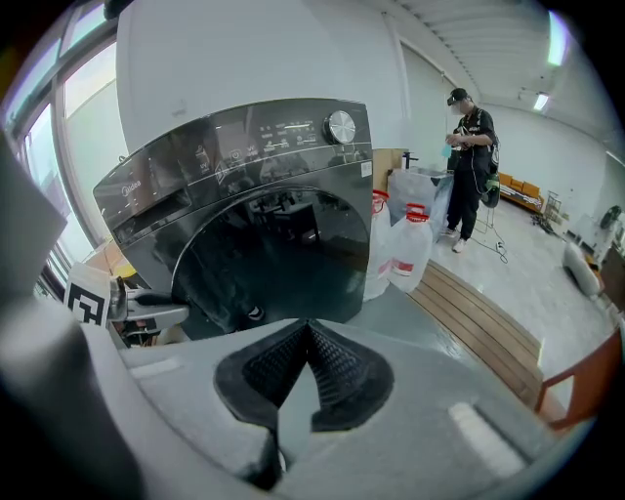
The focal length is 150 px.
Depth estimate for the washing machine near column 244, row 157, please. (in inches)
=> roughly 7.8 in
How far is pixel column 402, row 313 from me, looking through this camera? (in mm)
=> roughly 654 mm
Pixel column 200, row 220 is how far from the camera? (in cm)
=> roughly 20.9 cm
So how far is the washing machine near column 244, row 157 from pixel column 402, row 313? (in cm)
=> roughly 89.3 cm
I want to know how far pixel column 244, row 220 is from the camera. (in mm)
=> roughly 238 mm
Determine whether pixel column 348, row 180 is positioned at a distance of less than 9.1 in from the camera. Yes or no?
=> no
